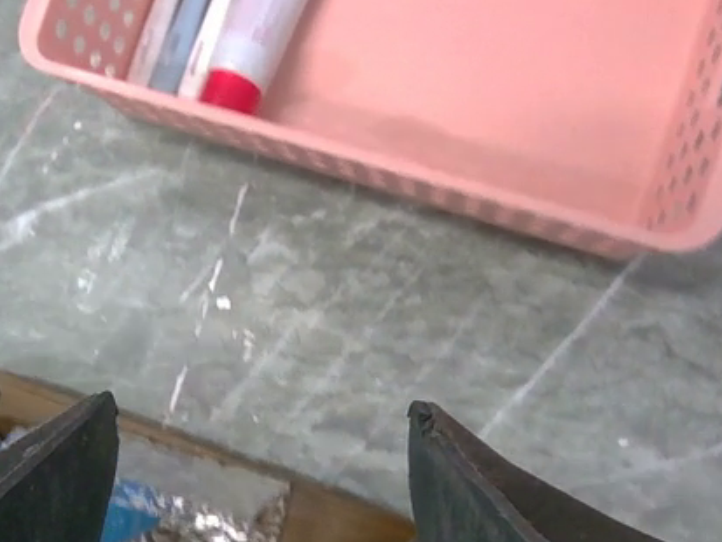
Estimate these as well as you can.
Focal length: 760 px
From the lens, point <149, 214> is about 393 mm away.
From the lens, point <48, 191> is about 400 mm away.
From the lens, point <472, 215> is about 369 mm away.
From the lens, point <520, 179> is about 378 mm away.
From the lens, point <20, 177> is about 402 mm away.
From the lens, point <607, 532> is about 83 mm away.
